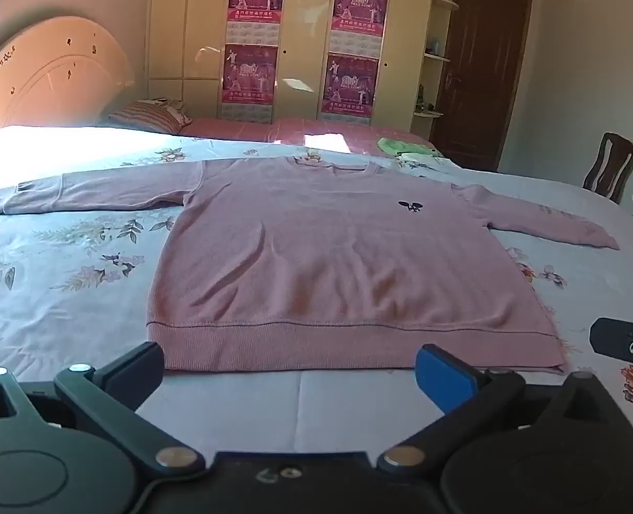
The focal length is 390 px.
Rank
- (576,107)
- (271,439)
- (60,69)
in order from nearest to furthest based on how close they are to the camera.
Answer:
(271,439)
(60,69)
(576,107)

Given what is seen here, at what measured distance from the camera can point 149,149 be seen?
0.776 m

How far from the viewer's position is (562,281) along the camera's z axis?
52.0 centimetres

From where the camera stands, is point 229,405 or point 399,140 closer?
point 229,405

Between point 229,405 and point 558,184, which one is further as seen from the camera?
point 558,184

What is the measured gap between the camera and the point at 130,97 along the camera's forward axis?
2183mm

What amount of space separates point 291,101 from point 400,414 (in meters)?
2.773

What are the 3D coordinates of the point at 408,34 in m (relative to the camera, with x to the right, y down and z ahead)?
(0.719, -1.673, 2.516)

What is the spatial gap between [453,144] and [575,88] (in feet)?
4.398

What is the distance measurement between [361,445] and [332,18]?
285.0cm

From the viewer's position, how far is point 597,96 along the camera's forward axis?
2.228m

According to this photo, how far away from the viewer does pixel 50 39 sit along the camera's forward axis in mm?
1141

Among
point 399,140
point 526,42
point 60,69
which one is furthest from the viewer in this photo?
point 526,42

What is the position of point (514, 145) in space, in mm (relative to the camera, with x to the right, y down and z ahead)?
(2035, -1127, 3462)

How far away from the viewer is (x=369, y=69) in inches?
104.47

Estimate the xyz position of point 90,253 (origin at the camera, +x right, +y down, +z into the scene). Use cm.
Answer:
(-28.5, -0.5, 43.0)

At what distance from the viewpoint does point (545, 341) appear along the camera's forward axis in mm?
388

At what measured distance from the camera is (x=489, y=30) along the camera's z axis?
287.4cm

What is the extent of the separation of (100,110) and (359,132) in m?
1.516

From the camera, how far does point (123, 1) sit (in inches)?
70.61

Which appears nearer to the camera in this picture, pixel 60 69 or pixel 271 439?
pixel 271 439

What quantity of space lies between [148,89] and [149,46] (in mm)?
339

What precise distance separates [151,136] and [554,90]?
3.410 meters
